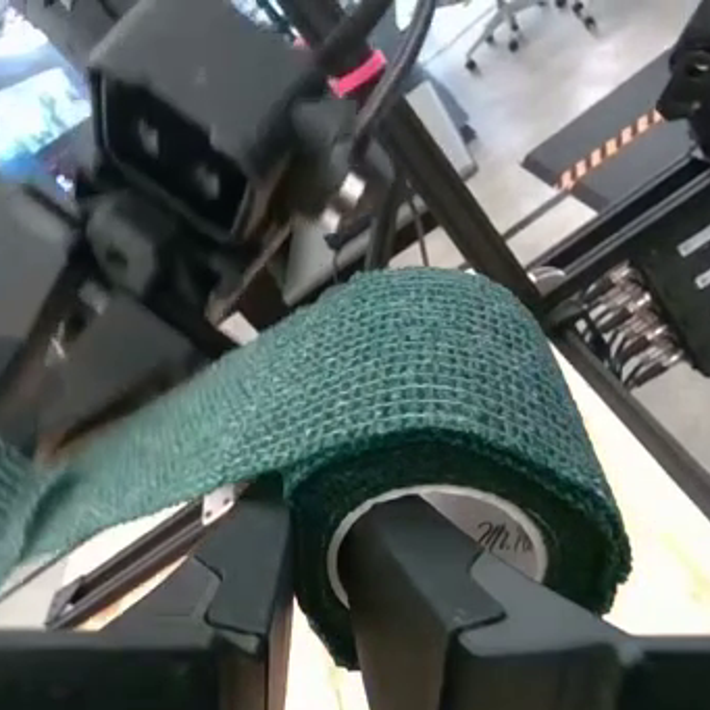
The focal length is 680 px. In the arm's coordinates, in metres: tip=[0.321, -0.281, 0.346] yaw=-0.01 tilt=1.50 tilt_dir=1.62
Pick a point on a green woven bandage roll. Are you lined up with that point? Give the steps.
Green woven bandage roll: pixel (396, 392)
Going straight down, the gripper lands at: (324, 498)
Gap right in the image ≈ 0.021 m
Gap up in the image ≈ -0.009 m, ignoring height (the point only appears above the landing spot because of the viewpoint)
Image right, in the arm's axes = (cos(yaw), sin(yaw)) = (cos(-0.01), sin(-0.01)) = (1.000, -0.010)
Image up, in the arm's axes = (-sin(yaw), cos(yaw)) = (0.010, 1.000)
Move = gap right * image right + gap up * image up = 0.021 * (1.000, -0.010) + (-0.009) * (0.010, 1.000) = (0.021, -0.009) m
Goal = tip + move = (0.321, -0.281) + (0.021, -0.009) = (0.342, -0.290) m
Length of the move = sqrt(0.021^2 + (-0.009)^2) = 0.023 m
Lined up (within 0.02 m)? 0.023 >= 0.02, so no
